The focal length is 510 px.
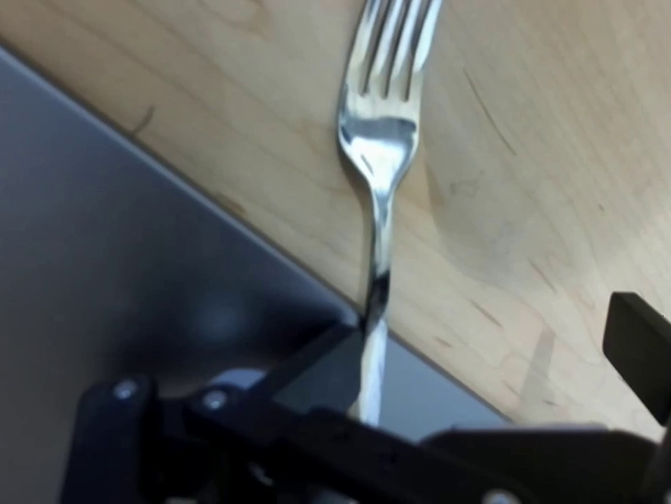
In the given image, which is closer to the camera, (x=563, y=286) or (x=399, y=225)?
(x=399, y=225)

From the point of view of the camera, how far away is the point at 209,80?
0.123 m

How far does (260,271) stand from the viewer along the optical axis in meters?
0.127

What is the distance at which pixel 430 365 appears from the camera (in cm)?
16.5

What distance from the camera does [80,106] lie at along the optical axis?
0.333 feet

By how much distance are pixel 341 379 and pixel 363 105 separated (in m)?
0.072

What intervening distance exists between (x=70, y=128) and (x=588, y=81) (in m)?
0.149

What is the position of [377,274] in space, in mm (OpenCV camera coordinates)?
(13, 7, 152)

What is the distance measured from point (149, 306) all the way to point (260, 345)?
0.097 feet

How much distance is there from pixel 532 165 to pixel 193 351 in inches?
4.68

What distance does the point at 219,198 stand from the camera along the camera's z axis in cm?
13.4

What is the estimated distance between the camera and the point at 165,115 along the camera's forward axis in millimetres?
122

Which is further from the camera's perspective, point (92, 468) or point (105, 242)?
point (105, 242)

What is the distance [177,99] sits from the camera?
12.2 centimetres

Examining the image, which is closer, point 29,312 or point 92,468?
point 92,468

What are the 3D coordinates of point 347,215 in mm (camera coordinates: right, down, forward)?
(3, -11, 148)

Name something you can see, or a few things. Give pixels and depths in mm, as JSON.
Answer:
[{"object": "fork", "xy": [381, 151], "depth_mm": 141}]

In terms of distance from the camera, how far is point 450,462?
0.244 ft
